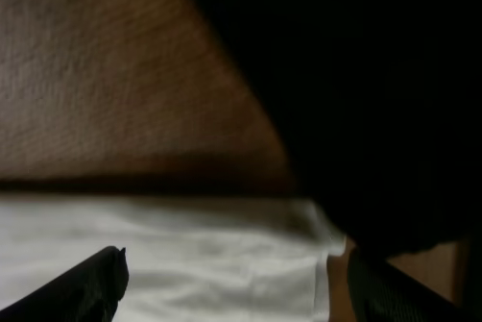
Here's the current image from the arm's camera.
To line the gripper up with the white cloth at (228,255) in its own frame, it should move 4 mm to the left and 25 mm down.
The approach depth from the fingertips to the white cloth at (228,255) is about 1 inch.
